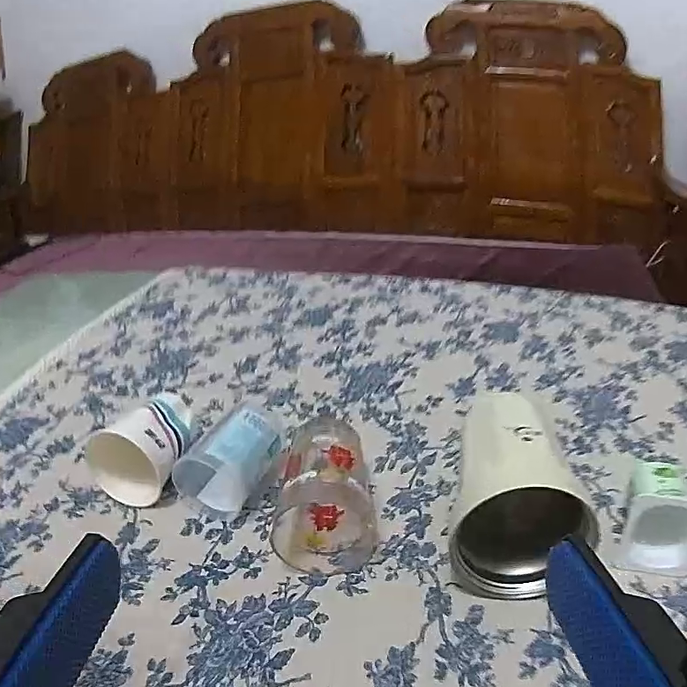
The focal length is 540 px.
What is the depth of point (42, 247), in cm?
164.0
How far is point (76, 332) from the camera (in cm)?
72.4
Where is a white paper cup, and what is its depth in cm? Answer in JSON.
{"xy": [132, 457], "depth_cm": 39.5}
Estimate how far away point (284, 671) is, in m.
0.285
